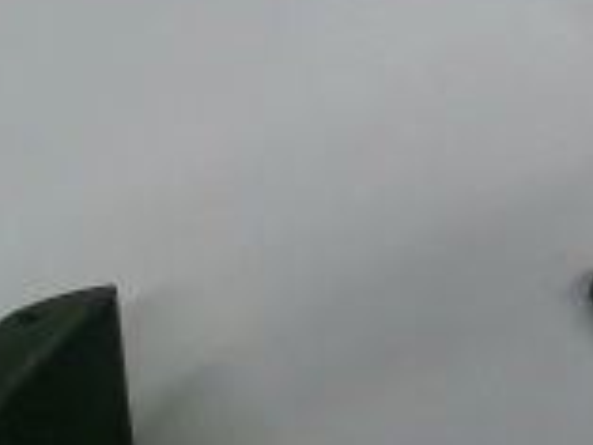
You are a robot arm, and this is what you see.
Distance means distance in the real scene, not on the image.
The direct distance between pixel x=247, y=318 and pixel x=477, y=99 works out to 1.9 inches.
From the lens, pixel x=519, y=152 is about 4.6 inches away.
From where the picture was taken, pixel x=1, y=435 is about 2.7 inches away.
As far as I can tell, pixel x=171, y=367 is 4.3 inches from the camera.
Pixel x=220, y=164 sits 4.8 inches from the camera.
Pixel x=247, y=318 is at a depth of 4.3 inches.
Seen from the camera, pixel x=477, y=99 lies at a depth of 4.9 inches.
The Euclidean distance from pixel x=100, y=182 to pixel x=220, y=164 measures 0.7 inches.
